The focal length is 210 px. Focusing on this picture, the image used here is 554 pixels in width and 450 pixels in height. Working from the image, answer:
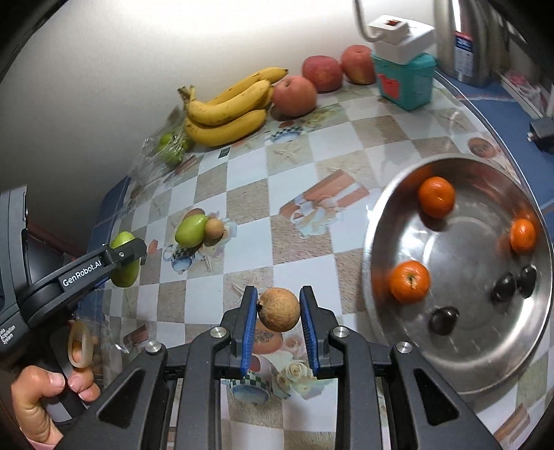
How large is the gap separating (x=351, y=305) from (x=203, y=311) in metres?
0.179

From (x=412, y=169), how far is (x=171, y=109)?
0.526 metres

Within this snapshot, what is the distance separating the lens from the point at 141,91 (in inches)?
13.58

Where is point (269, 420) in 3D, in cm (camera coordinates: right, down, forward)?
(-0.6, 19.5, 16.5)

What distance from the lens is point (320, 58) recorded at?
0.271 m

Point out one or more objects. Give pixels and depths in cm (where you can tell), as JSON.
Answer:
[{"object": "steel kettle", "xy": [467, 37]}, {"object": "teal box", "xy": [403, 82], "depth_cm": 19.3}, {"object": "small round brown fruit", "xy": [278, 308], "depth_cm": 10.9}, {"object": "steel bowl", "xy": [485, 360]}]

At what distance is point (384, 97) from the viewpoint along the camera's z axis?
260 millimetres

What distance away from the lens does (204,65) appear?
32.6 centimetres

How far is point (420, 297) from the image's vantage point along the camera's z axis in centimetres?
14.1

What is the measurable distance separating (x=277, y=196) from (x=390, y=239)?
14.7 centimetres

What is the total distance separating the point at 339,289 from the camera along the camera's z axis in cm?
19.6

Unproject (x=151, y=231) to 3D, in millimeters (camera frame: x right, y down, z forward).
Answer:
(-240, -12, 362)

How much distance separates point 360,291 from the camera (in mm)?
187

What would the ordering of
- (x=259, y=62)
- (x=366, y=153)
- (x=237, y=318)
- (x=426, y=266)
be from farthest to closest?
(x=259, y=62)
(x=366, y=153)
(x=426, y=266)
(x=237, y=318)

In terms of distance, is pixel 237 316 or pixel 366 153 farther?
pixel 366 153

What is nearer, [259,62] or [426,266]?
[426,266]

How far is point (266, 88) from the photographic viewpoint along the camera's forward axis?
29.2 cm

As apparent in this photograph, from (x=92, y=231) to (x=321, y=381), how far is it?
32.95 inches
